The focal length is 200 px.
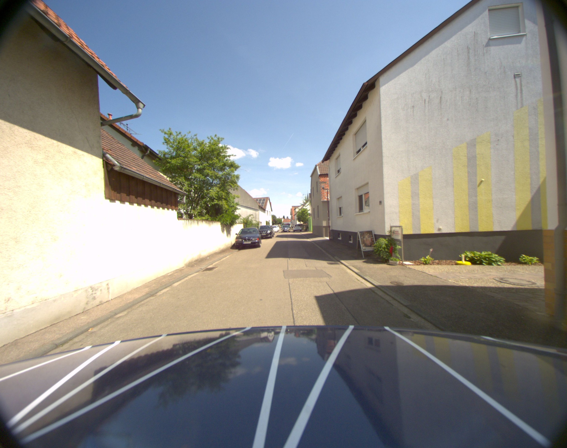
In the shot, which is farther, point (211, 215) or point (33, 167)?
point (211, 215)

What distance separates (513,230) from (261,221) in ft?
86.6

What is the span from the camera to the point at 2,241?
2.81m

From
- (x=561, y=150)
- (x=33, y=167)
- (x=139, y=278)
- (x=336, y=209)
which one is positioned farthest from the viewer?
(x=336, y=209)

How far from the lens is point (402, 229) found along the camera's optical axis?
7.48m

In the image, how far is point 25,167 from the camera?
3.09 metres

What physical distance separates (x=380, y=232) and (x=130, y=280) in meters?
8.41

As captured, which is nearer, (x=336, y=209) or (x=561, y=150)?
(x=561, y=150)

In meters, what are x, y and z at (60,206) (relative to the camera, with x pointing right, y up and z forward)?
(-4.00, 0.35, 3.54)

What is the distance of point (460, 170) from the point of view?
717 cm

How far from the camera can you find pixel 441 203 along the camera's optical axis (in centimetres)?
727

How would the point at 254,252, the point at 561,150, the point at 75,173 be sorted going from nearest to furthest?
1. the point at 561,150
2. the point at 75,173
3. the point at 254,252

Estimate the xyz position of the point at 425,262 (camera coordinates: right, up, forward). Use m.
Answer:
(5.24, -1.36, 7.39)

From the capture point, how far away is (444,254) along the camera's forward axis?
24.0ft

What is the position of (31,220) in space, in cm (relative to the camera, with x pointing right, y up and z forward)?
(-400, 9, 315)

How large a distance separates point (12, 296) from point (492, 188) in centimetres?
1227

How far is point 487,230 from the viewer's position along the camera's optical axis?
279 inches

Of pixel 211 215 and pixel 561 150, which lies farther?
pixel 211 215

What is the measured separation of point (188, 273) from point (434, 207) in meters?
9.50

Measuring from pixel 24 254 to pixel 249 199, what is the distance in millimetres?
28561

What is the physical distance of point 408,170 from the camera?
24.4 ft

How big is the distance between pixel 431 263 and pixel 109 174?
10016mm

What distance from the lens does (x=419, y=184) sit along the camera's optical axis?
7.40 m
